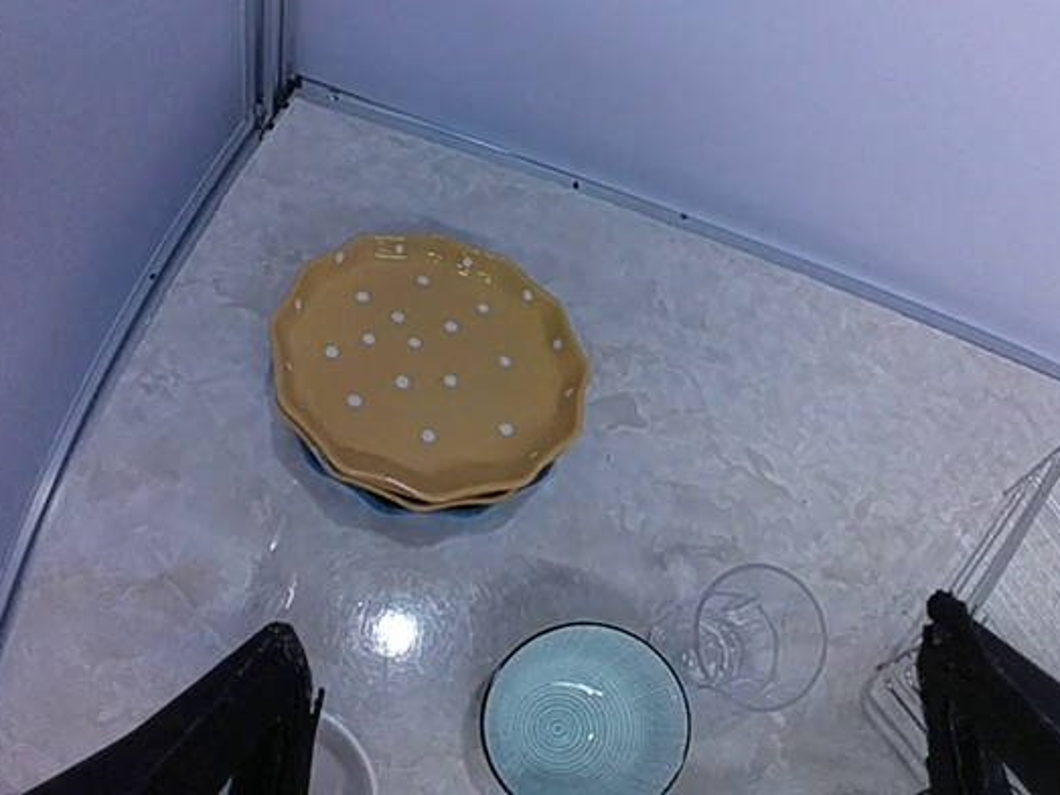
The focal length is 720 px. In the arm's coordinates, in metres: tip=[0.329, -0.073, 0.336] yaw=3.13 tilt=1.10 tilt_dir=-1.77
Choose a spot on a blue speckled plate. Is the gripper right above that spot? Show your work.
Blue speckled plate: pixel (586, 714)
Where the gripper would land: (414, 721)
Offset right in the picture ≈ 0.093 m
Offset up in the picture ≈ 0.008 m
Picture right, in the arm's axes = (cos(yaw), sin(yaw)) = (cos(3.13), sin(3.13)) = (-1.000, 0.012)
Picture up, in the arm's axes = (-sin(yaw), cos(yaw)) = (-0.012, -1.000)
Move = offset right * picture right + offset up * picture up = 0.093 * (-1.000, 0.012) + 0.008 * (-0.012, -1.000) = (-0.093, -0.007) m
New position = tip + move = (0.329, -0.073) + (-0.093, -0.007) = (0.236, -0.080) m
Distance to move = sqrt((-0.093)^2 + (-0.007)^2) = 0.093 m
Lined up (within 0.02 m)? 0.093 >= 0.02, so no
